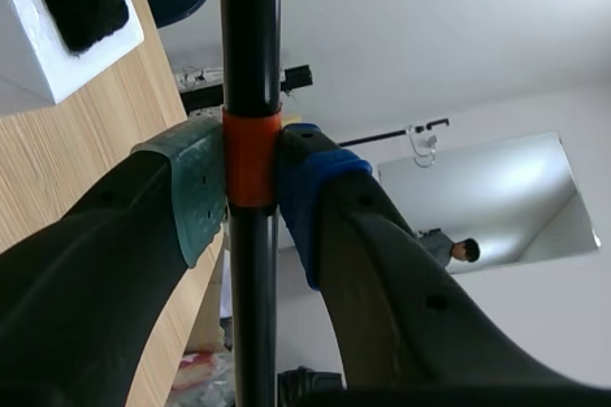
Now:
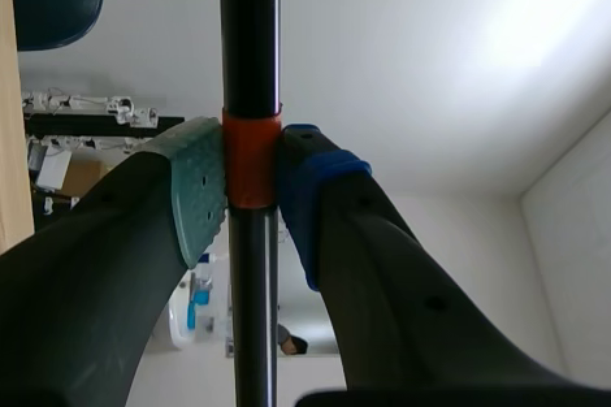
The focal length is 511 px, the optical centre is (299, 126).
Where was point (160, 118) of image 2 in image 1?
[286, 71]
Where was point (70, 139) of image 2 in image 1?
[212, 108]
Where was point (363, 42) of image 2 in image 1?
out of view
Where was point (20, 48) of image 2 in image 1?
[157, 25]
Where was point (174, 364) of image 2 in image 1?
hidden
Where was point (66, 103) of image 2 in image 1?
[201, 77]
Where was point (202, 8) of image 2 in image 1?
out of view
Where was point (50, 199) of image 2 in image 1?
hidden
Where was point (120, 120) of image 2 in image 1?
hidden
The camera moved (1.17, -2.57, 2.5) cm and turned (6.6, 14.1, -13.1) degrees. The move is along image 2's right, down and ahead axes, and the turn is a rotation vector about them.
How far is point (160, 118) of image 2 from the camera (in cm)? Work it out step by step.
In image 1: (286, 71)
Lens distortion: small
With the camera's turn undone = (286, 71) rotated by (-6.6, -14.1, 13.1) degrees = (165, 113)
Parallax in x = 165 − 160 = 5 px, too small to triangulate
Estimated depth ≈ 185.0 cm
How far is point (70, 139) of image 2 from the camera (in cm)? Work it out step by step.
In image 1: (212, 108)
Lens distortion: small
With the camera's turn undone = (212, 108) rotated by (-6.6, -14.1, 13.1) degrees = (75, 132)
Parallax in y = 132 − 139 = -7 px, too small to triangulate
Estimated depth ≈ 174.2 cm
